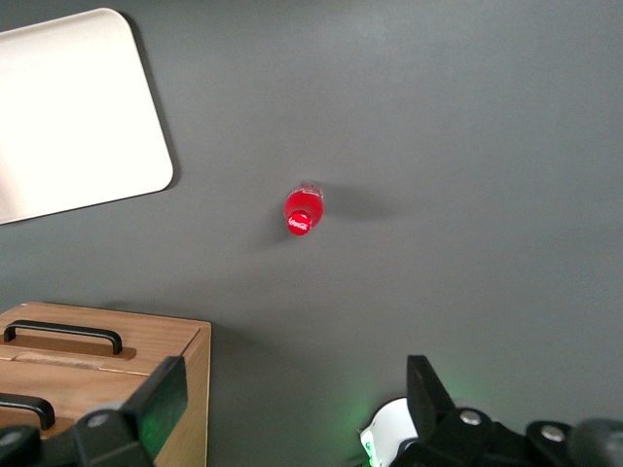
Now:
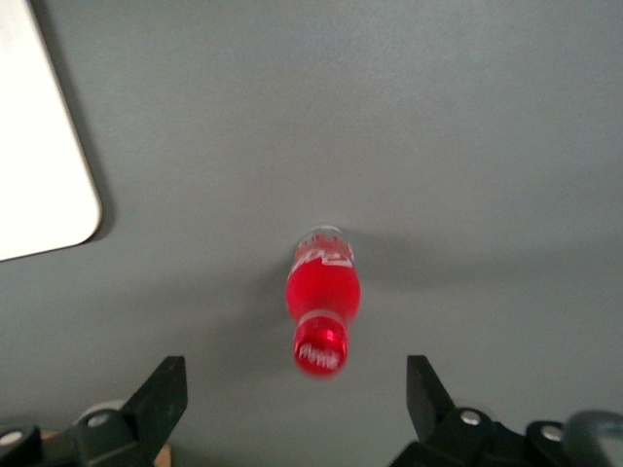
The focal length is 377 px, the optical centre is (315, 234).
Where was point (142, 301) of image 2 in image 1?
[196, 226]
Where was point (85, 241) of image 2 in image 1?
[163, 189]
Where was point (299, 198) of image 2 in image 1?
[291, 164]
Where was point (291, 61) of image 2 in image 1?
[287, 83]
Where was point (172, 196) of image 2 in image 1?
[216, 161]
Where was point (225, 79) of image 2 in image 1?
[248, 92]
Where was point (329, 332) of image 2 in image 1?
[304, 215]
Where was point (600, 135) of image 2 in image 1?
[468, 128]
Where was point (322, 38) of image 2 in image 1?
[305, 69]
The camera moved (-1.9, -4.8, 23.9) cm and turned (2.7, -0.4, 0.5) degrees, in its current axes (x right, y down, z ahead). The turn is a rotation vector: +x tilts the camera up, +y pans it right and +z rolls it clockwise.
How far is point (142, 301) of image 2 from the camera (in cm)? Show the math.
Same point in image 1: (196, 226)
Lens distortion: small
Corrected for the turn = (196, 226) rotated by (-2.7, 0.4, -0.5) degrees = (199, 245)
Shift in x = 199 - 142 = 57 px
Pixels from centre = 199 - 315 = -116 px
Depth = (focal length * move right - pixels from centre * move ahead) / shift = (377 * (-1.9) - (-116) * 23.9) / 57 = (-716.3 - (-2772.4)) / 57 = 2056.1 / 57 = 36.1 cm
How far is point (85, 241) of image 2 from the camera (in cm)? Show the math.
Same point in image 1: (163, 189)
Lens distortion: small
Corrected for the turn = (163, 189) rotated by (-2.7, 0.4, -0.5) degrees = (166, 208)
Shift in x = 166 - 85 = 81 px
Pixels from centre = 166 - 315 = -149 px
Depth = (focal length * move right - pixels from centre * move ahead) / shift = (377 * (-1.9) - (-149) * 23.9) / 81 = (-716.3 - (-3561.1)) / 81 = 2844.8 / 81 = 35.1 cm
